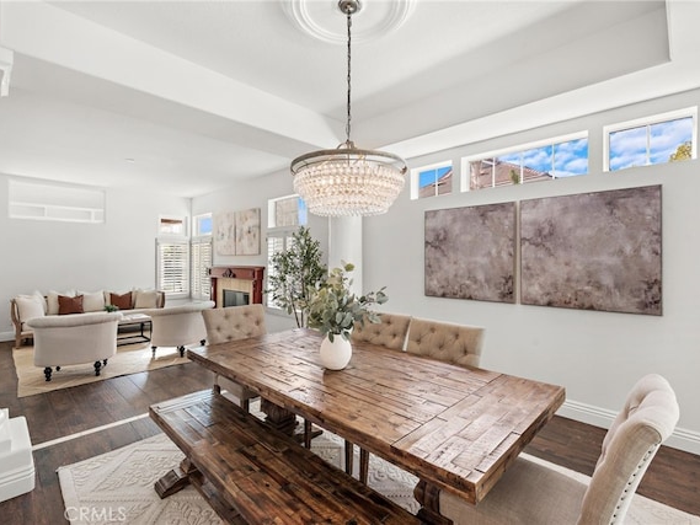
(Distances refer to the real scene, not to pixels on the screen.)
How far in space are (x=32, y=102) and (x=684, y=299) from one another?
588cm

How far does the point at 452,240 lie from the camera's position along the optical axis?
3828 mm

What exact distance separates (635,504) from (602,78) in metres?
2.68

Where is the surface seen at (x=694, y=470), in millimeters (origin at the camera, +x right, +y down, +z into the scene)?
(2357, 1423, 2415)

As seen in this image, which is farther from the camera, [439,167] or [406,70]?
[439,167]

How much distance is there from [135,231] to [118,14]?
647cm

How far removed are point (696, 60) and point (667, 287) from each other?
1.54m

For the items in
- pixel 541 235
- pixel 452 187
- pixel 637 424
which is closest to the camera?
pixel 637 424

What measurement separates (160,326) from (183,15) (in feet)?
13.3

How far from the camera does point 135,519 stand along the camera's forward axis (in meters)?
1.99

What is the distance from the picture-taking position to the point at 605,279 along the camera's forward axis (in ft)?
9.55

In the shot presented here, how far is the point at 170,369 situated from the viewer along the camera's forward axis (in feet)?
15.1

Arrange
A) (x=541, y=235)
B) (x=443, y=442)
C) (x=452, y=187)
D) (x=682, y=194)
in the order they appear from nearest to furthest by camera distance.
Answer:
(x=443, y=442) < (x=682, y=194) < (x=541, y=235) < (x=452, y=187)

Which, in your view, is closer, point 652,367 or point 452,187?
point 652,367

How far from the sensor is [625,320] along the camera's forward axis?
2859mm

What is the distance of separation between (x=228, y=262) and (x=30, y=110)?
405 centimetres

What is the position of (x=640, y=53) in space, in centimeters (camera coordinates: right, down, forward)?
(181, -131, 221)

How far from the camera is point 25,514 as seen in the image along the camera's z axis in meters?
2.03

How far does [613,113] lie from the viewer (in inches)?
115

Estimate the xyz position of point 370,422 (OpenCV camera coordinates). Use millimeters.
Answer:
(88, 674, 1491)

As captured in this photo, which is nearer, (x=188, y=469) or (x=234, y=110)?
(x=188, y=469)

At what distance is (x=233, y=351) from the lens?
256cm

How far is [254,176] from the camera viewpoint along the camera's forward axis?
6386 mm
